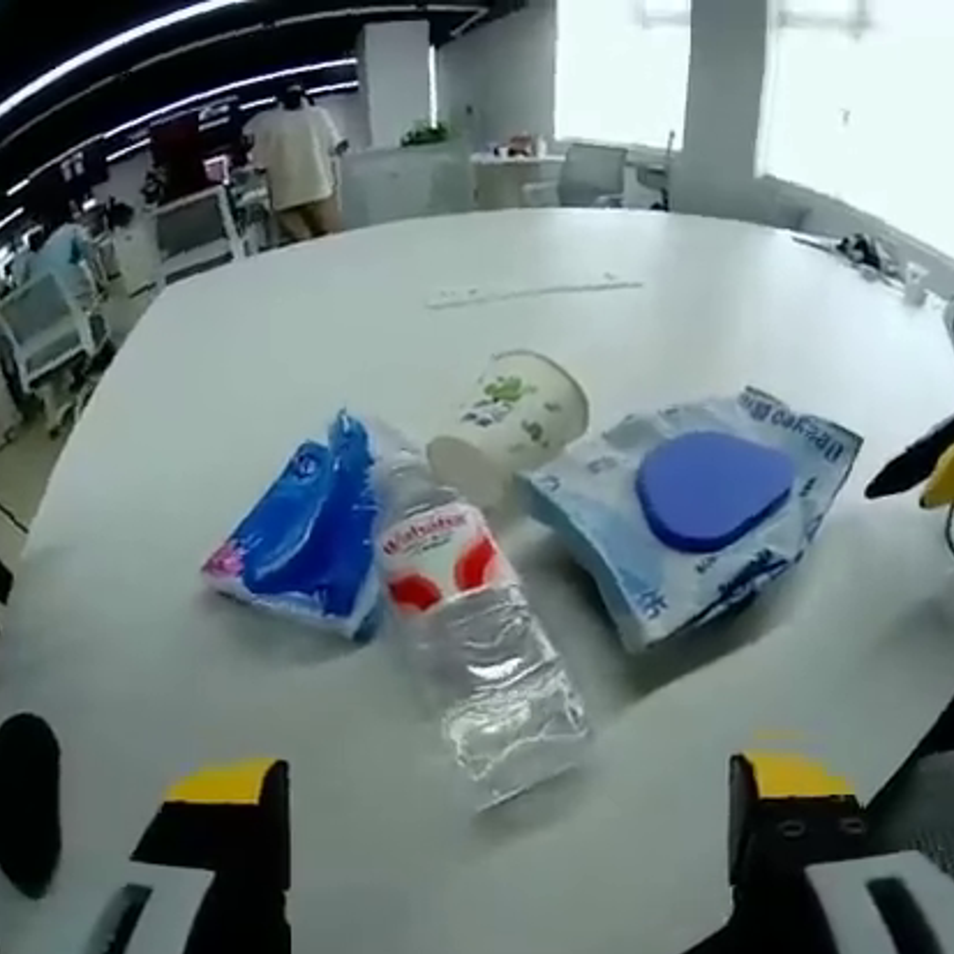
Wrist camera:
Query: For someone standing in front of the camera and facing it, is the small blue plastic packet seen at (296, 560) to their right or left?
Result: right
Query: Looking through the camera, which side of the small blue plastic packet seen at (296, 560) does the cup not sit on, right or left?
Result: left
